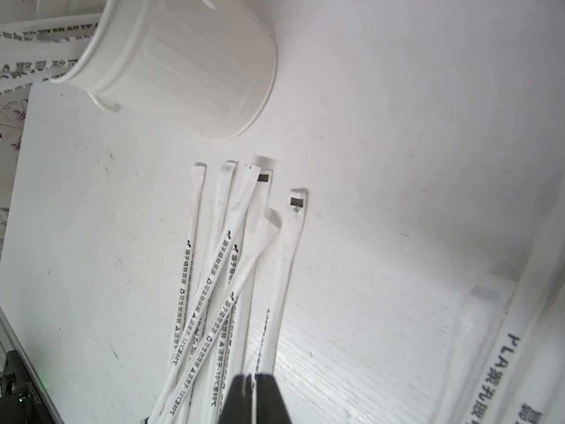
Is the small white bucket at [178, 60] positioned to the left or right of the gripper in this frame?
Left.

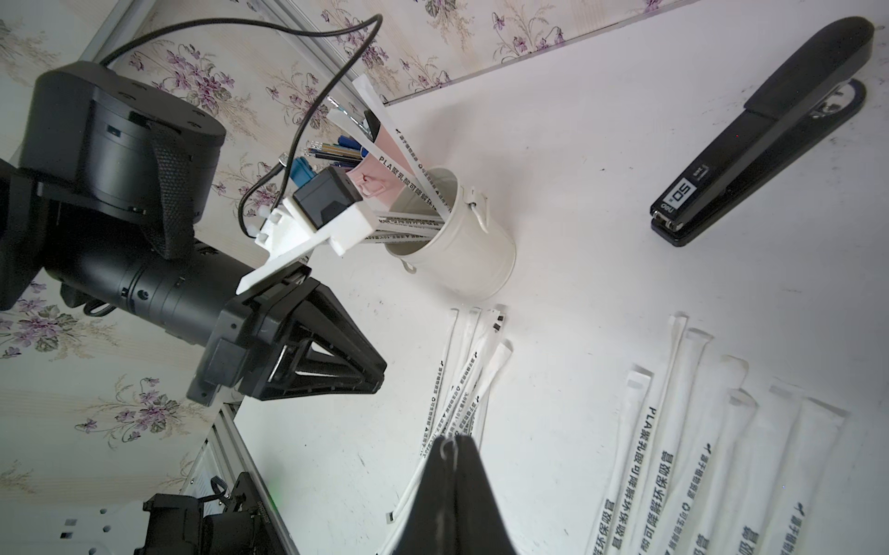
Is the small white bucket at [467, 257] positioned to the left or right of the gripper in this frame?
Right.

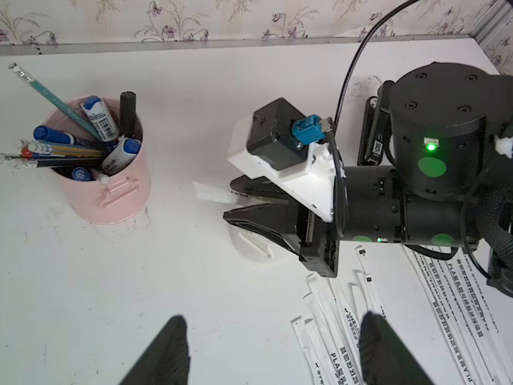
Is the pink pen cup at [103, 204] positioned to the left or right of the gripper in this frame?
Left.

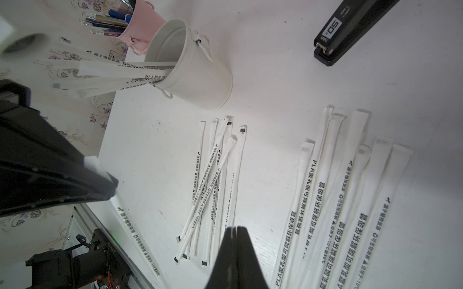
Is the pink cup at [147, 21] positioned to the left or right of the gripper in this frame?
Left.

